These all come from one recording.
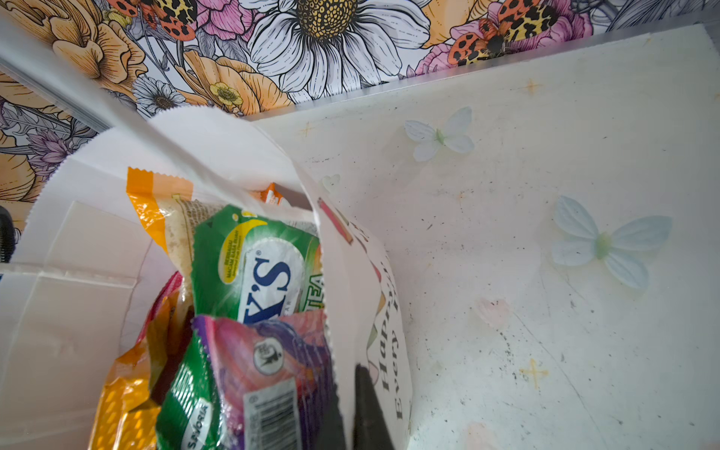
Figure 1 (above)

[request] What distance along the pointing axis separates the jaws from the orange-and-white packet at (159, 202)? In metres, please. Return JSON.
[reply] {"value_m": 0.069}
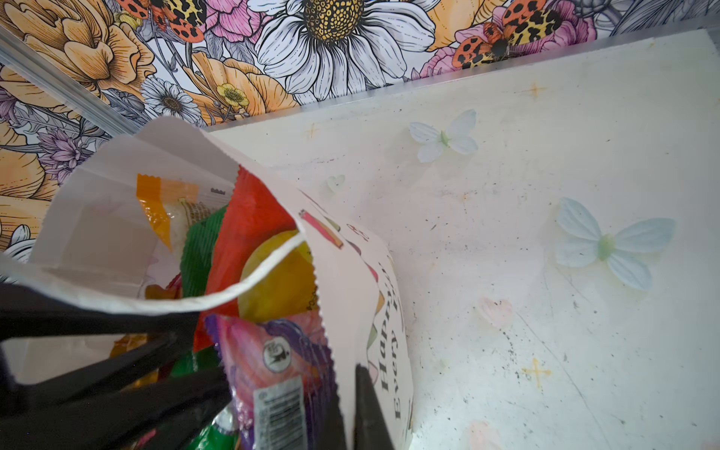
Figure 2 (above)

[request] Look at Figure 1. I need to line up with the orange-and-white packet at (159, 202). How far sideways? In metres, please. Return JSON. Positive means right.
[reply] {"right_m": -0.102}
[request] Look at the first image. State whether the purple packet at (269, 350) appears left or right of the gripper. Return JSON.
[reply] {"value": "left"}
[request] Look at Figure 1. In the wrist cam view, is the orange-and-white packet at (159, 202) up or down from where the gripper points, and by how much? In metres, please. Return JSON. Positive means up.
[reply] {"up_m": 0.043}
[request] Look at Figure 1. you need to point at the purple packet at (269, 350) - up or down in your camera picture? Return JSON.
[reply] {"value": "up"}
